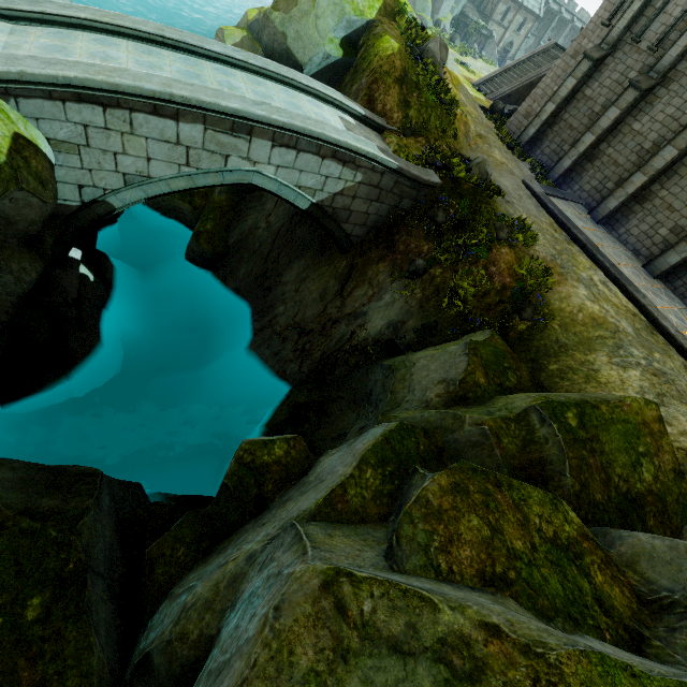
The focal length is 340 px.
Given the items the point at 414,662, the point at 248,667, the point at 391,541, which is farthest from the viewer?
the point at 391,541

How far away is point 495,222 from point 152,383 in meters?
14.3

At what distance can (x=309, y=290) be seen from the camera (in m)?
13.5

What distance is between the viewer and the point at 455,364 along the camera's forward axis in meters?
8.45

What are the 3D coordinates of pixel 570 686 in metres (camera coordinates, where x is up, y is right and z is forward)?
(-2.42, 1.60, 2.42)

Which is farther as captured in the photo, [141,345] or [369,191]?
[141,345]

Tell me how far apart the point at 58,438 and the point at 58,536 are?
7.93m

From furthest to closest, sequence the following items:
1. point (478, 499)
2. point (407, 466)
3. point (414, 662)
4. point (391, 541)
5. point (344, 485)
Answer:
point (407, 466), point (344, 485), point (478, 499), point (391, 541), point (414, 662)

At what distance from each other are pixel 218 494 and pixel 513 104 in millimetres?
37052

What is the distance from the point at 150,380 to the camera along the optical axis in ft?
46.6

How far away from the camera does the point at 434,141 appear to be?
42.5 ft

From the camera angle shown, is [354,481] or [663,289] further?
[663,289]

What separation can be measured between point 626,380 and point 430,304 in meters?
5.55

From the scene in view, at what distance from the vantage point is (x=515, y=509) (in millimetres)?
4531

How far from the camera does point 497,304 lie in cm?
1077

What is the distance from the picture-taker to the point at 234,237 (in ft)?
49.5

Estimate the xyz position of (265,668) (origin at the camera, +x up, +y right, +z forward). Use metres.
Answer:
(-2.57, -0.62, 2.72)

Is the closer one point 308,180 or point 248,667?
point 248,667

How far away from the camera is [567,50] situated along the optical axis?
17219 millimetres

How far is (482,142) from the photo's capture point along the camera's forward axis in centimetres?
1573

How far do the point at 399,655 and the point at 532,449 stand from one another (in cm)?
482

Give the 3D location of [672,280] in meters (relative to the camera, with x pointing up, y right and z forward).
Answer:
(2.54, 13.29, 13.88)

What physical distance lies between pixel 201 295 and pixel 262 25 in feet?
35.0
